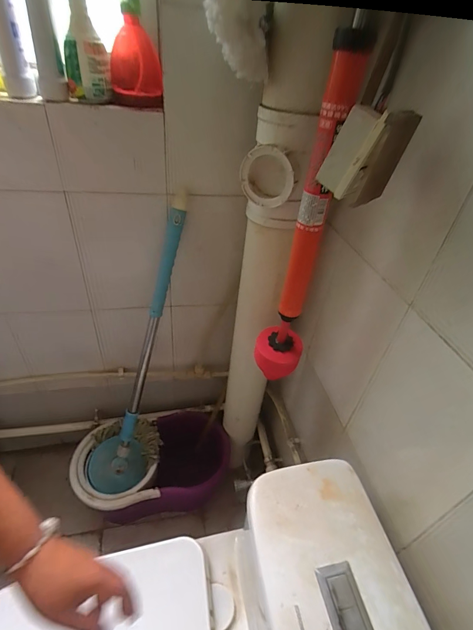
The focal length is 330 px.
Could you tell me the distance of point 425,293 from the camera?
0.43 m

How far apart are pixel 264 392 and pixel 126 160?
704 millimetres

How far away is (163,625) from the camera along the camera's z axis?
55.1 cm

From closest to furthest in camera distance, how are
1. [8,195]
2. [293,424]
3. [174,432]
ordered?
[8,195]
[293,424]
[174,432]

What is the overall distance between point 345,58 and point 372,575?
0.63 meters

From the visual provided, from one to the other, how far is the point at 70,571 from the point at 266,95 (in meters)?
0.68

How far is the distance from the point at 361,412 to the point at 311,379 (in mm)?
239

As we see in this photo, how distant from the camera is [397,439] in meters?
0.50

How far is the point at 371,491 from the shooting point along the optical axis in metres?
0.56

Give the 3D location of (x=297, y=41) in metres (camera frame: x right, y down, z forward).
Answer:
(0.083, -0.373, 0.453)

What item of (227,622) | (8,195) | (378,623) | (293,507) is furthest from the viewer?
(8,195)

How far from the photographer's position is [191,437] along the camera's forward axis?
1.09 meters

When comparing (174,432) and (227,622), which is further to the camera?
(174,432)

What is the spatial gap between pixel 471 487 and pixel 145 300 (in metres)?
0.74

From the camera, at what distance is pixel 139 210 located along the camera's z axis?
0.75 m

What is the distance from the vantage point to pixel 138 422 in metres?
0.99

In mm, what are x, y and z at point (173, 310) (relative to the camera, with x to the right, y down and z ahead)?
(-171, -13, 900)

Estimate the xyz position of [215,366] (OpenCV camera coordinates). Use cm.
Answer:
(-6.7, 15.9, 103.3)

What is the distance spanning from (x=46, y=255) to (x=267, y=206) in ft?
1.76

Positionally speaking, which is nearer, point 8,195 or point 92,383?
point 8,195

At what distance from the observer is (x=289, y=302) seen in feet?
1.84

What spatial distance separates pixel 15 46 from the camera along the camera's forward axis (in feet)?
1.70
